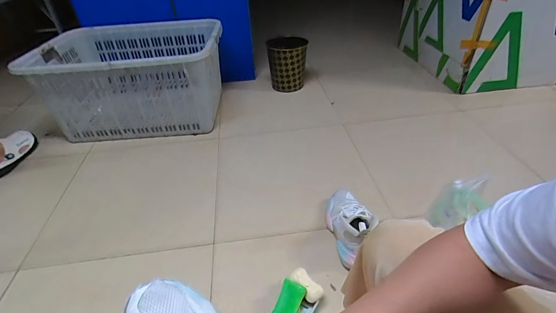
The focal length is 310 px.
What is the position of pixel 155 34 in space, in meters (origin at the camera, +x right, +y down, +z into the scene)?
(-0.707, -0.707, 1.787)

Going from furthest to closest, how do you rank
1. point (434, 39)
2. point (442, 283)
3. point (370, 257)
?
point (434, 39) → point (370, 257) → point (442, 283)

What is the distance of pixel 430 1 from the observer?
1823mm

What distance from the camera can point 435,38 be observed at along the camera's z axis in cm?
183.2

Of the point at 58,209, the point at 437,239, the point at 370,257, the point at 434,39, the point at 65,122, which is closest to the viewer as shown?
the point at 437,239

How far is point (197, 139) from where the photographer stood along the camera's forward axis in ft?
4.95

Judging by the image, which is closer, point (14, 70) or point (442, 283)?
point (442, 283)

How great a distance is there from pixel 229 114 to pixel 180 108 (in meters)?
0.31

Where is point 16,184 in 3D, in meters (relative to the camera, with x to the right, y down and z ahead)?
(-1.160, 0.123, 1.368)

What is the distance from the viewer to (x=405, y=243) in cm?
40.6

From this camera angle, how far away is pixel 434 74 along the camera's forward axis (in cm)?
185.4

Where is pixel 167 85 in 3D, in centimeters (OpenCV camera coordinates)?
(-48.9, -31.4, 136.1)

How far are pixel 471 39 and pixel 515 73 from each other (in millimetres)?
358

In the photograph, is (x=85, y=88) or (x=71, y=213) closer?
(x=71, y=213)

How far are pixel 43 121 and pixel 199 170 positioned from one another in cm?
132.9

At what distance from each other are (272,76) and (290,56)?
0.19 m

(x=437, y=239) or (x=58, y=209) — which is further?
(x=58, y=209)

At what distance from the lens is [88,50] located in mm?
1806

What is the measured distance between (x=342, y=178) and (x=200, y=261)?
78.4cm

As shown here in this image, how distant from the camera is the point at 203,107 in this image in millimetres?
1535

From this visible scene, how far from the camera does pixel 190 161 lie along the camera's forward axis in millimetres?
1382

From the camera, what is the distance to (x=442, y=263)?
32.5 centimetres

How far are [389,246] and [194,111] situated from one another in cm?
126.5
